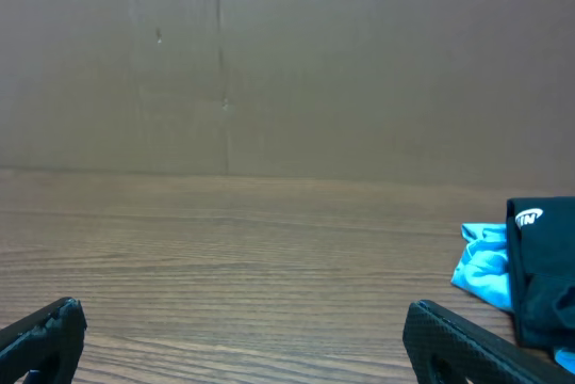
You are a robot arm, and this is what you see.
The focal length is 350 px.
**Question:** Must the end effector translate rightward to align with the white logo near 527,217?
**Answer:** yes

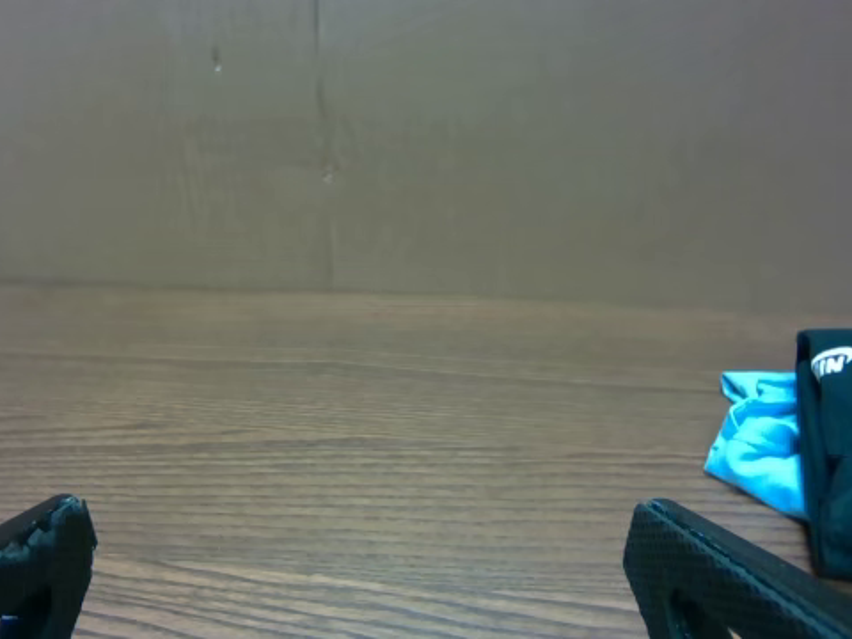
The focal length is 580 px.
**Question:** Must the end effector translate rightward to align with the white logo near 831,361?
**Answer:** yes

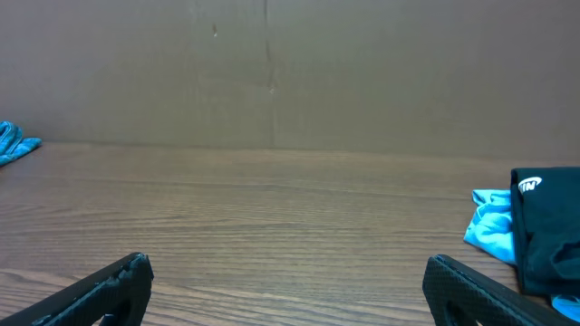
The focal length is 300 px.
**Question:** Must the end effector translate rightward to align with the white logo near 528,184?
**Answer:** yes

